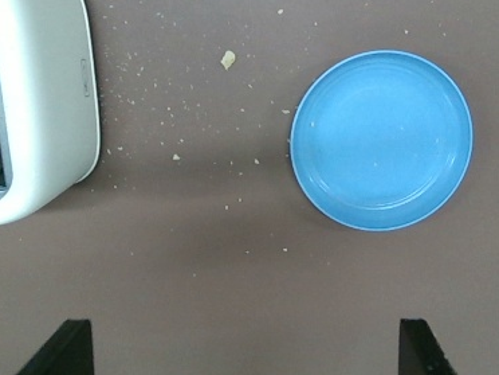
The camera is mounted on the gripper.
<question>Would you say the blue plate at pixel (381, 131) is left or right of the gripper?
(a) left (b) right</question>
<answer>b</answer>
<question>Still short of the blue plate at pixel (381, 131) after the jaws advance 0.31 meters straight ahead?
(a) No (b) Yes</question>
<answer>b</answer>
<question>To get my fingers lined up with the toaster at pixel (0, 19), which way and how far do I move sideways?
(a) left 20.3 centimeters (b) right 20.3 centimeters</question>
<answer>a</answer>
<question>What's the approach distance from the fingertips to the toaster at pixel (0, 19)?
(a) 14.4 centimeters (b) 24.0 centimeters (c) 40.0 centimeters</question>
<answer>b</answer>
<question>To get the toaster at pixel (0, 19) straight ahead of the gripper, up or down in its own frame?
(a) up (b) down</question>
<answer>a</answer>
